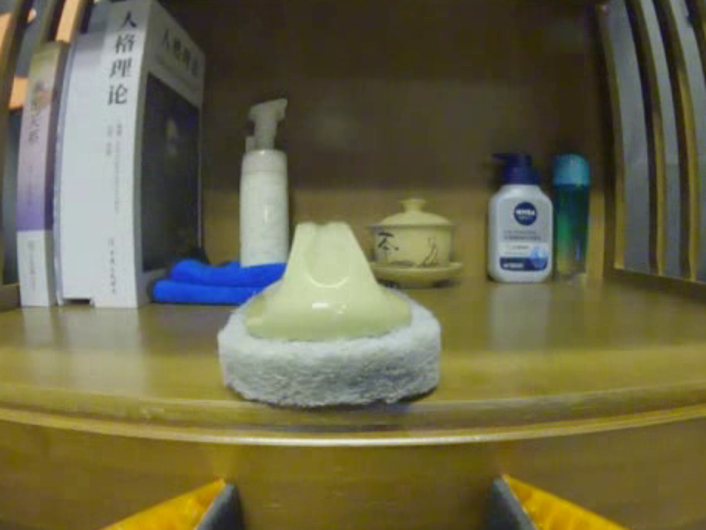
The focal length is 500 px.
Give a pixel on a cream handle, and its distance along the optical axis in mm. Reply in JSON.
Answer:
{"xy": [331, 328], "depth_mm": 140}

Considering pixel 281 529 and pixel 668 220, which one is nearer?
pixel 281 529

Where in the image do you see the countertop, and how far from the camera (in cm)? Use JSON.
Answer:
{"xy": [609, 351], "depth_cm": 18.8}

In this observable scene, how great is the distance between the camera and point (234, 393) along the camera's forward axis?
147 mm

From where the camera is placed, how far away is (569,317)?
0.875ft

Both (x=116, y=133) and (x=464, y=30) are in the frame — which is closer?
(x=116, y=133)

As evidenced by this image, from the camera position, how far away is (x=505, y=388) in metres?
0.148

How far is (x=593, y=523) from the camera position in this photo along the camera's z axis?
10.1cm

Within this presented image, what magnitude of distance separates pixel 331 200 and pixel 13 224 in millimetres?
295

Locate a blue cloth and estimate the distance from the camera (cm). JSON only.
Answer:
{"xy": [215, 281], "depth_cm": 34.1}

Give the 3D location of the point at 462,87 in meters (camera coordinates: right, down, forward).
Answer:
(0.109, -0.210, 0.471)

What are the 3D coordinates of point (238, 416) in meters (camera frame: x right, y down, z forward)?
(-0.034, 0.050, 0.137)

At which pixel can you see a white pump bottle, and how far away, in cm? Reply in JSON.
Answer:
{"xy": [519, 220], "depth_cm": 44.5}

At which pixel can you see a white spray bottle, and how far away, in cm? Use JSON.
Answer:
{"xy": [263, 189], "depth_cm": 43.3}

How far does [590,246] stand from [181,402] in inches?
17.63

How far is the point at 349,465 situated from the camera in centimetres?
13.0

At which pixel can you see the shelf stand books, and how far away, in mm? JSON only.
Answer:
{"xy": [115, 158], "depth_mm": 313}

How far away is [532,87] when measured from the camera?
46.9 cm

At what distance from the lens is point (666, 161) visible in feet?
1.184

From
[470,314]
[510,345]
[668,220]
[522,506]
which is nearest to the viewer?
[522,506]

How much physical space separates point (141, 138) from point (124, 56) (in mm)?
75

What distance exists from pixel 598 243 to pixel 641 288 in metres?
0.092

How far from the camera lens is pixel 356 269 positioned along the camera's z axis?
0.503 feet
